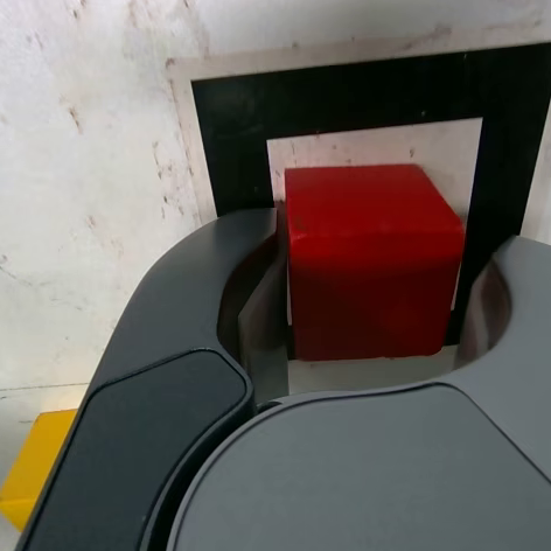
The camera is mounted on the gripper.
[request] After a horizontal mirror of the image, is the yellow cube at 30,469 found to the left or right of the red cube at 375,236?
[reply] right
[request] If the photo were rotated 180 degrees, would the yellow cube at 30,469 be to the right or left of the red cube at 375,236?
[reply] right
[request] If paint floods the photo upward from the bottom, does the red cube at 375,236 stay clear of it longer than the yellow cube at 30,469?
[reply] yes
